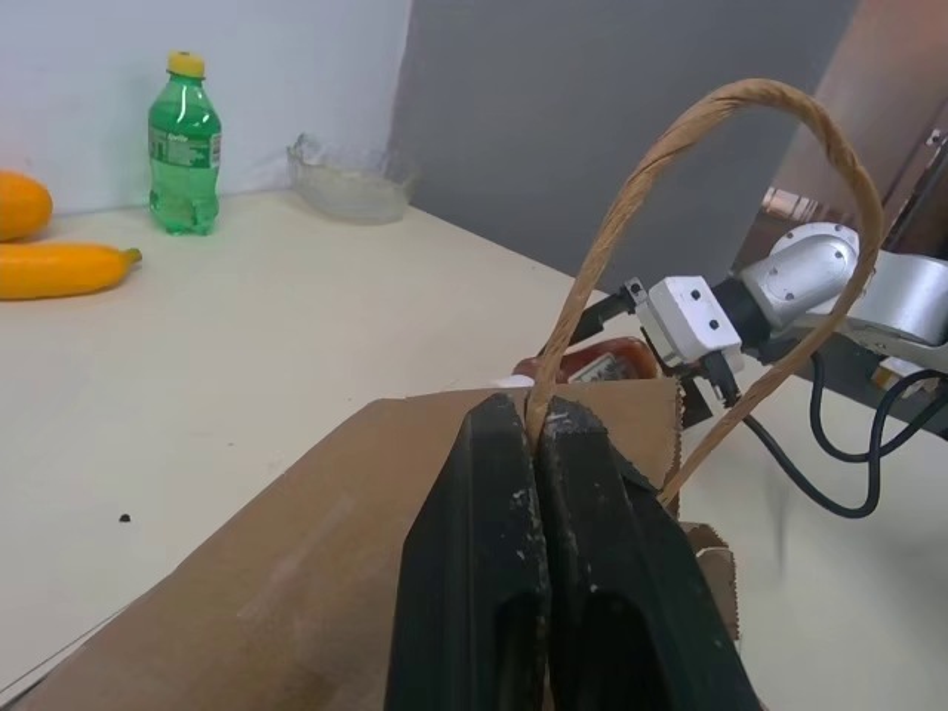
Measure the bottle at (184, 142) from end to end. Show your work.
True size ~ 16.4 cm
Edges: (184, 52), (184, 231)
Apparent size = 231 - 52 = 179 px
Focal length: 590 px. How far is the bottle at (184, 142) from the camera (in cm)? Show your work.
Depth = focal length * true size / apparent size = 590 * 16.4 / 179 = 54.1 cm
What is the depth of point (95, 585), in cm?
25.1
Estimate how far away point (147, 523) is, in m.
0.283
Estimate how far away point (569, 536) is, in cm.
6.2
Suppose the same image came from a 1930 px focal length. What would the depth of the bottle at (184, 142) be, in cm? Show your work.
Depth = focal length * true size / apparent size = 1930 * 16.4 / 179 = 176.8 cm
